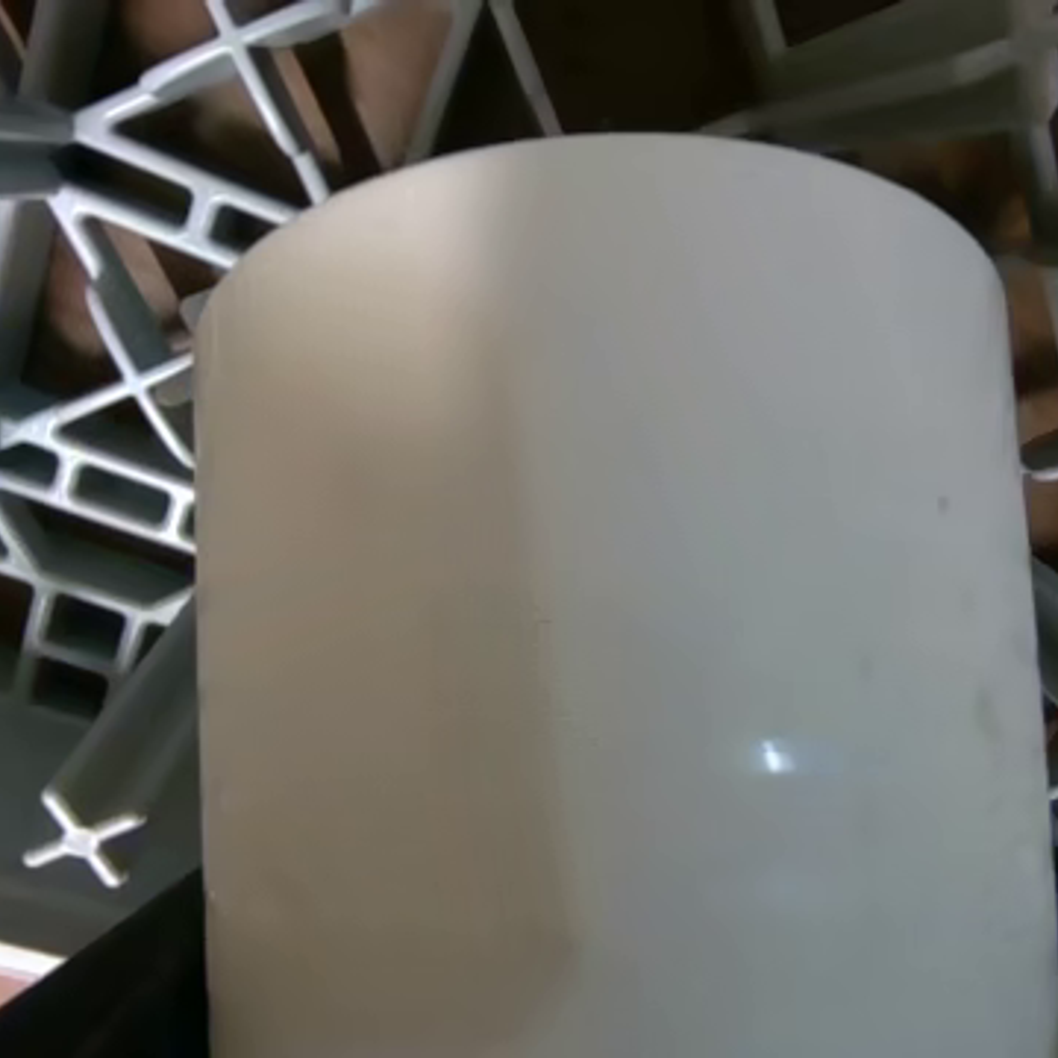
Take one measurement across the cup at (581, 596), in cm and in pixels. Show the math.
Real size ≈ 6.6 cm
Edge pixels: (198, 596), (1030, 596)
Size in pixels = 1030 − 198 = 832 px
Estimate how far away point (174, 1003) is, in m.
0.071
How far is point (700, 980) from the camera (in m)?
0.057
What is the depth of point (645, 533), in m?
0.060
